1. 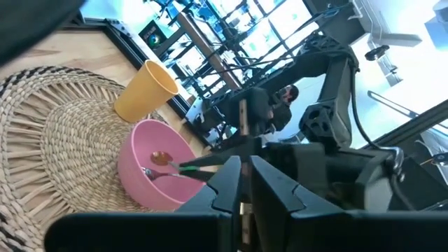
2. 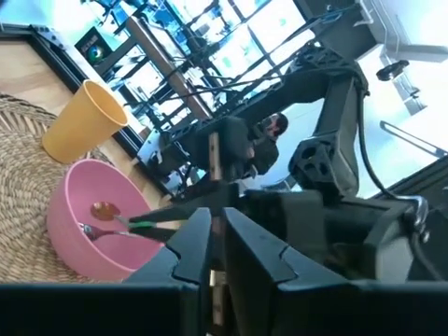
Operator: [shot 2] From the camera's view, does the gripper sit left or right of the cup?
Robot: right
